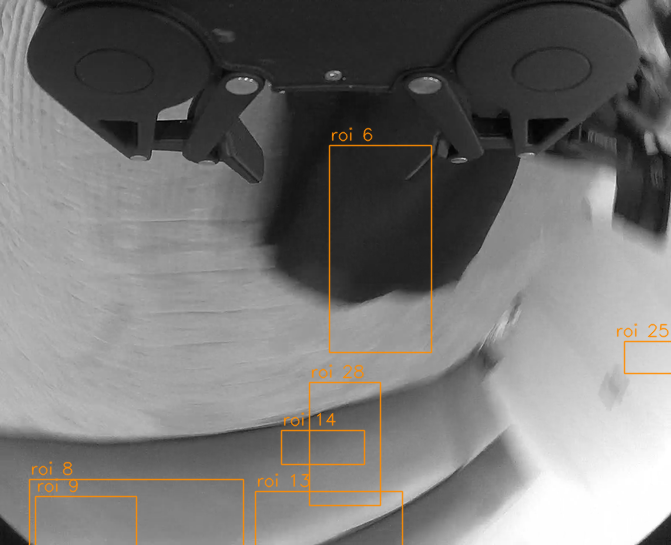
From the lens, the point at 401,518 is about fifty-seven centimetres away.
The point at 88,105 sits five centimetres from the camera.
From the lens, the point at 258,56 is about five centimetres away.
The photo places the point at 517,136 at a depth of seven centimetres.
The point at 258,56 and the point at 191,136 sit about four centimetres from each other.
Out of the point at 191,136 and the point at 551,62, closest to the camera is the point at 551,62.
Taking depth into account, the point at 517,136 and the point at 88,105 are eleven centimetres apart.
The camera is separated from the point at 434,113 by seven centimetres.
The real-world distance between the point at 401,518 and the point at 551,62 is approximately ninety centimetres.
